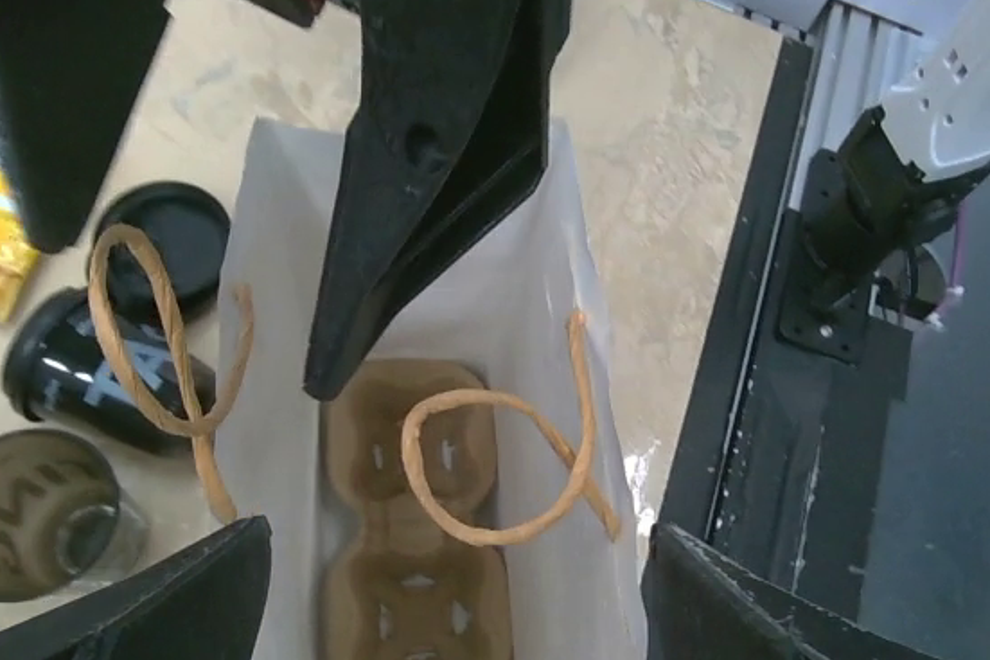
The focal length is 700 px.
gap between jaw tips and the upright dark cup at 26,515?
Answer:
37.8 centimeters
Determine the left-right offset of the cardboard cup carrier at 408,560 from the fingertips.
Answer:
4.3 centimeters to the left
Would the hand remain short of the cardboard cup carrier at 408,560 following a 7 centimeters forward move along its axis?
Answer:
Yep
